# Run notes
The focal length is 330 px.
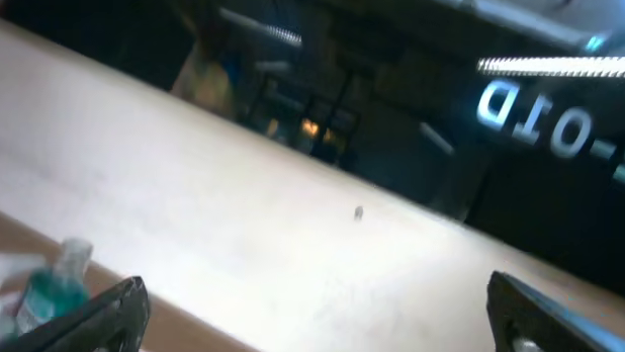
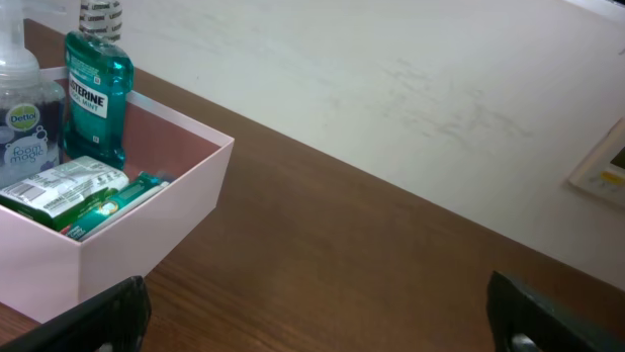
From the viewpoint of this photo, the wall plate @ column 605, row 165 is 532 mm away.
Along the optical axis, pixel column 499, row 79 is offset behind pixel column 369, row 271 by 133 mm.
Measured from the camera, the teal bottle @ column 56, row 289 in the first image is 330 mm away.
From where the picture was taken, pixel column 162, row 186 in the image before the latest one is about 680 mm away.
